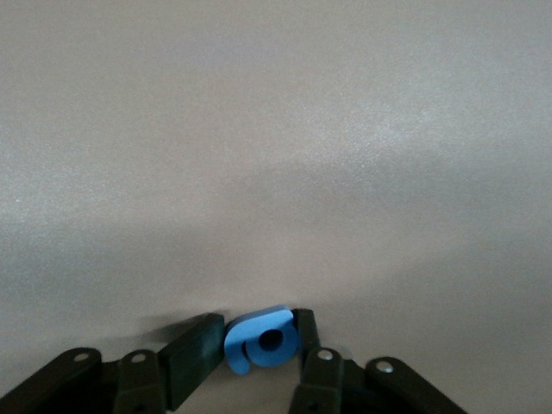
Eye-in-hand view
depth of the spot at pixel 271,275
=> The distance between the lens and the spot at pixel 271,275 is 15 centimeters.
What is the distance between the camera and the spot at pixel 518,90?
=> Looking through the camera, the spot at pixel 518,90 is about 17 centimeters away.
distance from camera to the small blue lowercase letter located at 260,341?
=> The small blue lowercase letter located at 260,341 lies at roughly 15 centimeters from the camera.
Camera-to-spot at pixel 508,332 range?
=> The distance between the camera and the spot at pixel 508,332 comes out to 17 centimeters.
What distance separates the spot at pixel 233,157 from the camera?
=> The estimated depth of the spot at pixel 233,157 from the camera is 15 centimeters.
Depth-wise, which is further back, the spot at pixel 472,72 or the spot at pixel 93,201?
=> Of the spot at pixel 472,72 and the spot at pixel 93,201, the one sitting further away is the spot at pixel 472,72.
